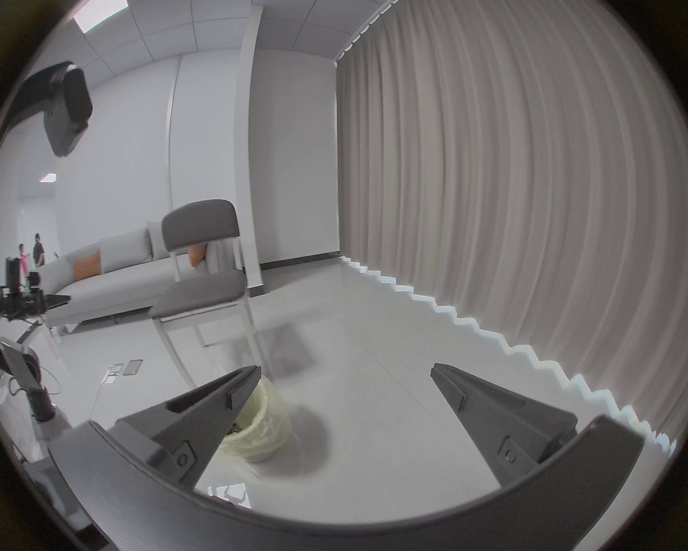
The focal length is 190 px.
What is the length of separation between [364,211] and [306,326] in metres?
1.33

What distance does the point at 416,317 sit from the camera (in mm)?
1197

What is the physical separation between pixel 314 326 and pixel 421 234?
99.4 centimetres

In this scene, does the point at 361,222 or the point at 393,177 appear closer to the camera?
the point at 393,177

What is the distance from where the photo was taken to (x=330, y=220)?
95.48 inches

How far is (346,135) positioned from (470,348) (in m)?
2.41

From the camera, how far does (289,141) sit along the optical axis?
73.51 inches

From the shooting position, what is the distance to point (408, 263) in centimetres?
151.3

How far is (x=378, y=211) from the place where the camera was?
5.675ft

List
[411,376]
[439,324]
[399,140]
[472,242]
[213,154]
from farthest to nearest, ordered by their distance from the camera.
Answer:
[213,154], [399,140], [439,324], [472,242], [411,376]

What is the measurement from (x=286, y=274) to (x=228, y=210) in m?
1.31

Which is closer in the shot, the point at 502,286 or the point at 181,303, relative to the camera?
the point at 181,303

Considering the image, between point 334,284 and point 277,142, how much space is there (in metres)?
1.77

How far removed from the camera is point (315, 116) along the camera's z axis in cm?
188.0

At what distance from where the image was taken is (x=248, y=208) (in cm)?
132.9

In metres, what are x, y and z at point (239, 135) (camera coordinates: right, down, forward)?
(-0.807, -1.087, 1.103)

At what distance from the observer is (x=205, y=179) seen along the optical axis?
5.280 ft

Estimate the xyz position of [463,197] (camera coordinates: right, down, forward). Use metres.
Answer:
(0.733, -0.485, 0.969)

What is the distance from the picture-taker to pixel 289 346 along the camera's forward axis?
3.188 ft

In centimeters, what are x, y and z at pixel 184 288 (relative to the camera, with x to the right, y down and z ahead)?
(-68.7, 5.1, 64.7)

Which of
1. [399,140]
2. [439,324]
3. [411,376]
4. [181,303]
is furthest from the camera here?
[399,140]

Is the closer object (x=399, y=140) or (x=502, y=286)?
(x=502, y=286)

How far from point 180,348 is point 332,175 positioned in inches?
94.40
